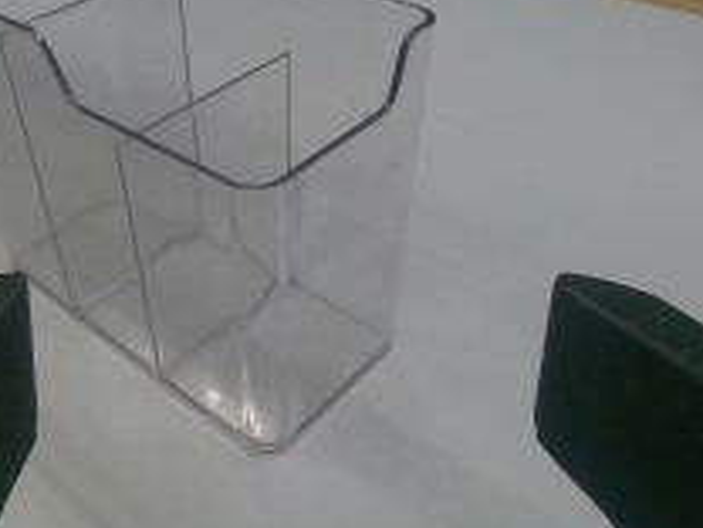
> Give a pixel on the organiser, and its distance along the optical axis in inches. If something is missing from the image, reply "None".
x=201, y=184, 5.6 inches
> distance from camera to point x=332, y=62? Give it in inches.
Somewhere near 7.4 inches.
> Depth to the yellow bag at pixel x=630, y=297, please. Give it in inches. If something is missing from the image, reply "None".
None
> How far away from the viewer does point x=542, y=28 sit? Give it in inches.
16.2 inches.
